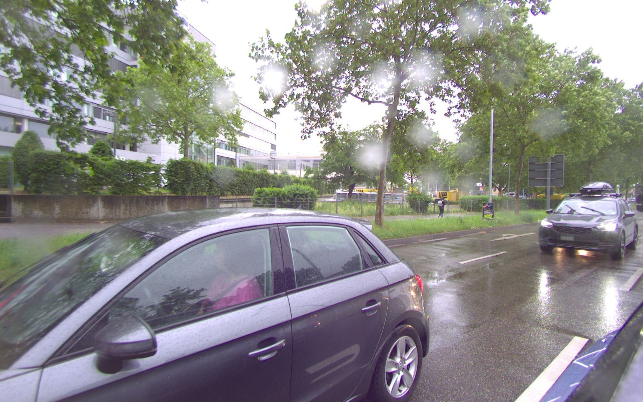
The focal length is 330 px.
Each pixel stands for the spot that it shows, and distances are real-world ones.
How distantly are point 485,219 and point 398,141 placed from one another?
6980 millimetres

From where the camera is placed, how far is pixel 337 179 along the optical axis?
3583 cm

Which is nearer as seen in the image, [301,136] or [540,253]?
[540,253]

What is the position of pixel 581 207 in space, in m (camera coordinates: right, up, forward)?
(8.59, -0.31, 10.78)

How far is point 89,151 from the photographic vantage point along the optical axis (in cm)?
1749

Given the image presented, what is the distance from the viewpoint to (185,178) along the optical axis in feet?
58.5

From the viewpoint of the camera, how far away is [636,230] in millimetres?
9741

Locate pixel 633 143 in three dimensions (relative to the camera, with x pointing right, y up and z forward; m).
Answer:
(35.21, 5.75, 37.02)

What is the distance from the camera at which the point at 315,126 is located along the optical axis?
43.1 feet

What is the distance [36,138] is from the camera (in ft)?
47.8

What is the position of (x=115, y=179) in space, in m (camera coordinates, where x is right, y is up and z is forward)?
(-9.38, 0.79, 15.47)

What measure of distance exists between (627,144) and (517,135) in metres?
26.7

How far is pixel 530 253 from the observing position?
8.99 metres

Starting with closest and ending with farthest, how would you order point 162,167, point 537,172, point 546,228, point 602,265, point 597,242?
point 602,265, point 597,242, point 546,228, point 162,167, point 537,172

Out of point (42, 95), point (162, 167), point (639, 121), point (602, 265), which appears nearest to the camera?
point (42, 95)

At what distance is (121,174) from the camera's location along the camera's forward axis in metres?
15.6

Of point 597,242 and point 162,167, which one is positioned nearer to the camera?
point 597,242

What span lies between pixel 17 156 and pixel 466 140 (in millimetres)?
26723

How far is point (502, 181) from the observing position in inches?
1951

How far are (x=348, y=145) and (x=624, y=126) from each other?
28.4 metres

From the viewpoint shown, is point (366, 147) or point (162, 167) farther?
point (366, 147)

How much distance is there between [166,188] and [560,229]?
16625 millimetres

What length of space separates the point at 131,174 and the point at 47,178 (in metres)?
3.18
